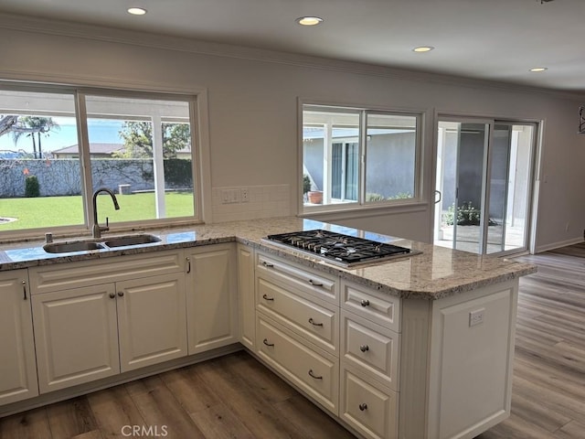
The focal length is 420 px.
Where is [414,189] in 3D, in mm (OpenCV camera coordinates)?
(1420, -346, 4883)

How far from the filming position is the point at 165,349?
2.85 m

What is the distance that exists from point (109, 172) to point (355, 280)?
2.15m

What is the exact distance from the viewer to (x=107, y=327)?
262cm

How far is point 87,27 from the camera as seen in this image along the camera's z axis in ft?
9.25

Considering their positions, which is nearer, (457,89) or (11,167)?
(11,167)

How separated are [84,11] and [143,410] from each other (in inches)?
95.4

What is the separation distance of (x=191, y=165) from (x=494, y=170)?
14.0 ft

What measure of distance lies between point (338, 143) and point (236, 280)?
193cm

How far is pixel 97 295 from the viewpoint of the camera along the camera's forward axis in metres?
2.56

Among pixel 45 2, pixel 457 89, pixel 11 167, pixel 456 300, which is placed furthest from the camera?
pixel 457 89

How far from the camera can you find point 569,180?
21.7ft

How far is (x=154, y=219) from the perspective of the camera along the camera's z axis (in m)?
3.34

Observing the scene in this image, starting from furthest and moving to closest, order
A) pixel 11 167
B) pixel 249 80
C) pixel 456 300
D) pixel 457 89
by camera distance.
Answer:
pixel 457 89
pixel 249 80
pixel 11 167
pixel 456 300

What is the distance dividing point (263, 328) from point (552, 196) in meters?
5.60

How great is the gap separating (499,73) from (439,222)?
1.90 meters

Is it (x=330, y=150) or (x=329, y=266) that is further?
(x=330, y=150)

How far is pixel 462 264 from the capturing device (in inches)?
82.7

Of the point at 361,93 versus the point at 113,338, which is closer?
the point at 113,338

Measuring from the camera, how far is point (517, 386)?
2.69 meters

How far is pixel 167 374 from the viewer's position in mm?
2895

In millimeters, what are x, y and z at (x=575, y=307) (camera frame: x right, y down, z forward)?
(2734, 852, 4055)

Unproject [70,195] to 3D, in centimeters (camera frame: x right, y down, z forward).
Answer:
(-160, -18, 304)
